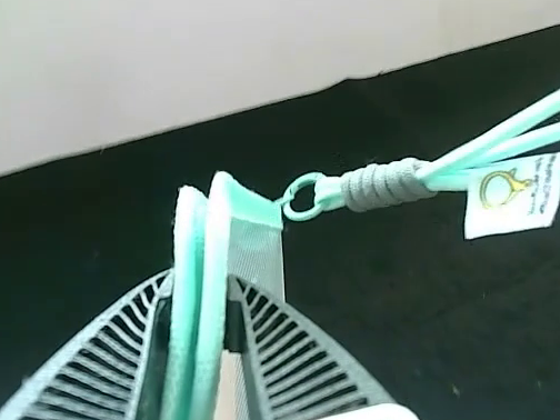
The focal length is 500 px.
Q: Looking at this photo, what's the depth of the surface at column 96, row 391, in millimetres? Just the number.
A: 86
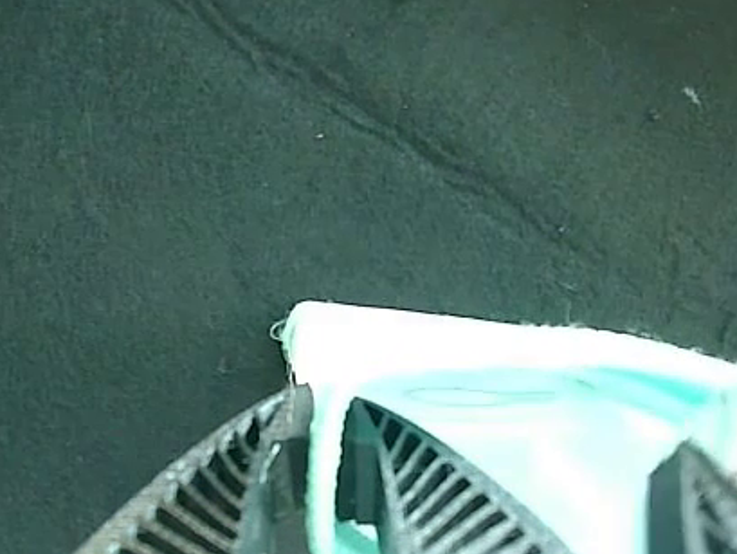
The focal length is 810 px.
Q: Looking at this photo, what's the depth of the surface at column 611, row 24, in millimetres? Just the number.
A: 260
